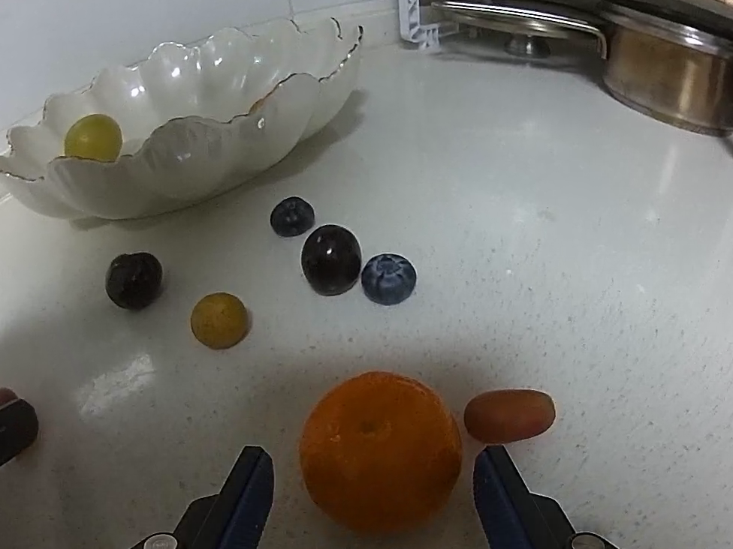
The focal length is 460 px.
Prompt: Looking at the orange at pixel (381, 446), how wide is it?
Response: About 1.7 inches.

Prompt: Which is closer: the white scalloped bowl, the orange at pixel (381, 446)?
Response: The orange, it seems.

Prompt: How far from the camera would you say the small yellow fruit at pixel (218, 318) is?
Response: The depth is 6.8 inches.

